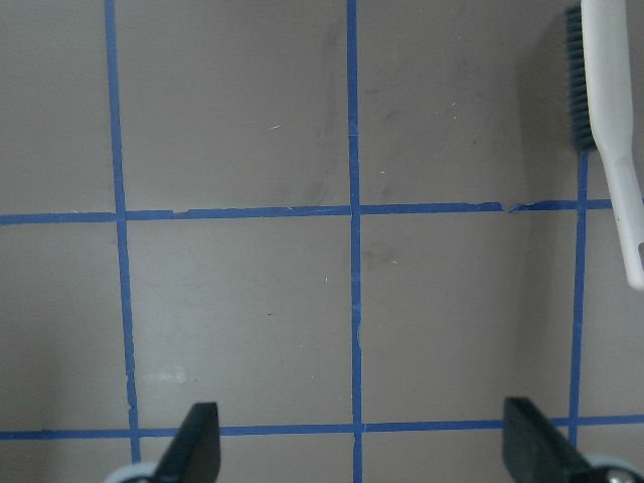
how far left right up down to get on the brush handle at [618, 166]
In cm, please. Return JSON. Use signs: + is right and down.

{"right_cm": 25.4, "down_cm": -9.9}

gripper pushed 60 centimetres where it points... still short of the brush handle at [618, 166]? Return JSON.

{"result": false}

